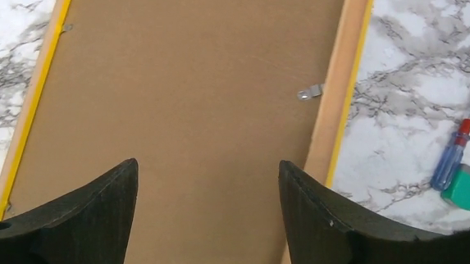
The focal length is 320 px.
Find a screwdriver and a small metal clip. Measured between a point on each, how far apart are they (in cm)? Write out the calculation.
Screwdriver: pixel (446, 168), depth ≈ 41.7 cm
Small metal clip: pixel (315, 90), depth ≈ 23.5 cm
Gap in the image plane ≈ 24.0 cm
Depth gap = 41.7 - 23.5 = 18.2 cm
Total distance = √(gap in the image plane² + depth gap²) = √(24.0² + 18.2²) = 30.1 cm
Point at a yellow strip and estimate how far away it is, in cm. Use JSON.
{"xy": [7, 190], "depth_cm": 35.1}
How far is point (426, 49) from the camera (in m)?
0.435
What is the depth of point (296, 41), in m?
0.252
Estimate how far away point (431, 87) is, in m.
0.433
